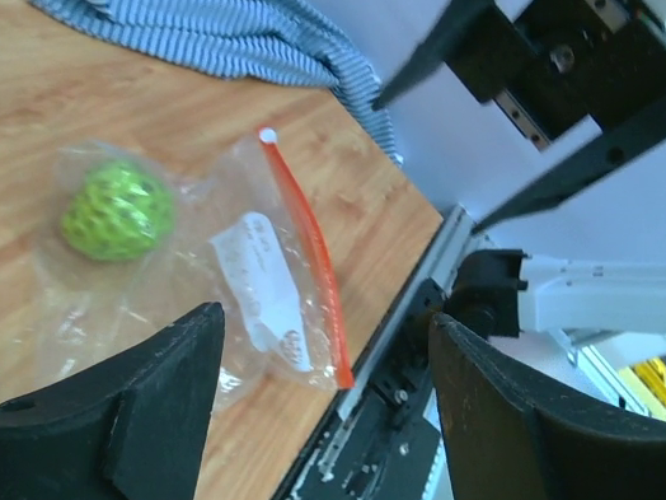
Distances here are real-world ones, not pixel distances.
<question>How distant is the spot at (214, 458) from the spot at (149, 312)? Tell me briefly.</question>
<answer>approx 123 mm</answer>
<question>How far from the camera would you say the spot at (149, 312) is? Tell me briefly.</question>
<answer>Estimated at 391 mm.</answer>
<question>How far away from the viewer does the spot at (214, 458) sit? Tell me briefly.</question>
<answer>Looks like 368 mm.</answer>
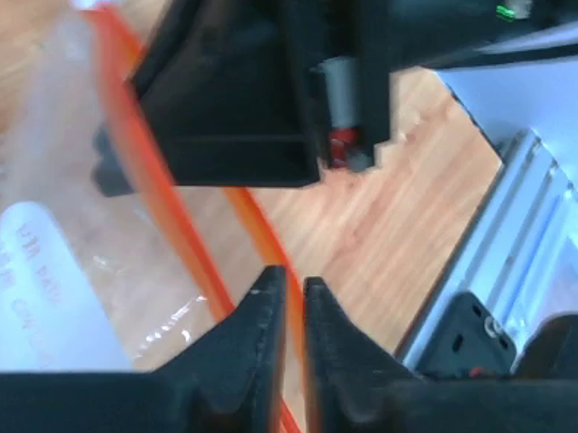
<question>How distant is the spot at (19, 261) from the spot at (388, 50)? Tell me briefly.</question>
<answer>approx 124 mm</answer>
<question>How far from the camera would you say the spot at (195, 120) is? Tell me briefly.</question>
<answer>Estimated at 183 mm.</answer>
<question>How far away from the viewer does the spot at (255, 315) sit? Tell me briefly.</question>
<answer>Looks like 110 mm.</answer>
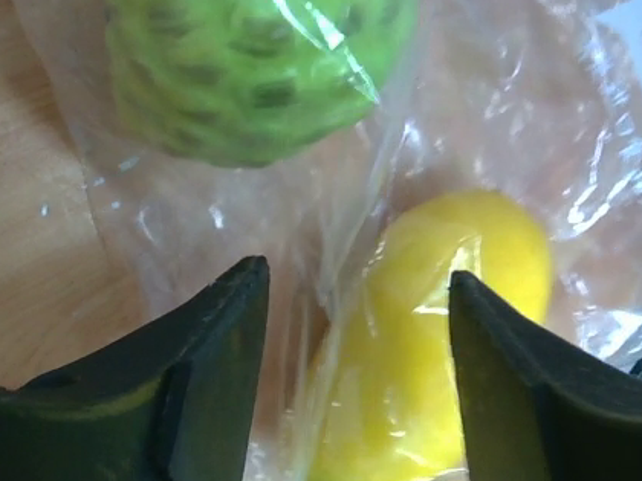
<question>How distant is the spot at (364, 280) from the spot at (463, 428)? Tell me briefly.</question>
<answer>approx 70 mm</answer>
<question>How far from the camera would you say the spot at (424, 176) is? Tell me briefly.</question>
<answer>Estimated at 234 mm.</answer>
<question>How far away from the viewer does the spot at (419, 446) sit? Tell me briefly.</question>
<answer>Looks like 177 mm.</answer>
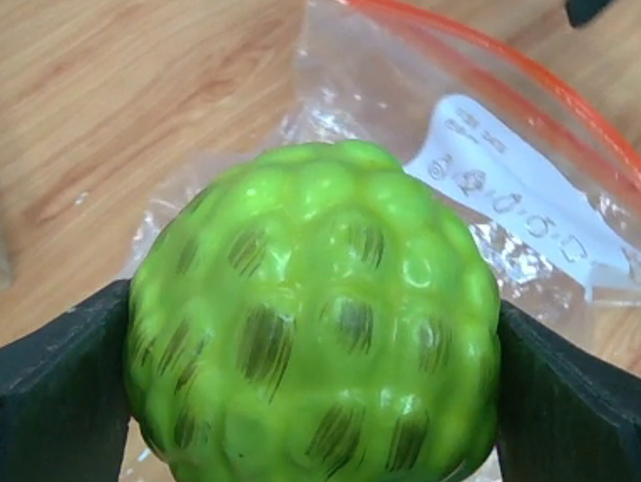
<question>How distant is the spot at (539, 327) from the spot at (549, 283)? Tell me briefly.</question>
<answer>approx 164 mm</answer>
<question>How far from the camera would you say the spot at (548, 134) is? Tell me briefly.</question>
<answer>Estimated at 308 mm.</answer>
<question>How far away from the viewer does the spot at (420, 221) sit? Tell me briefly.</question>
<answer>Looks like 113 mm.</answer>
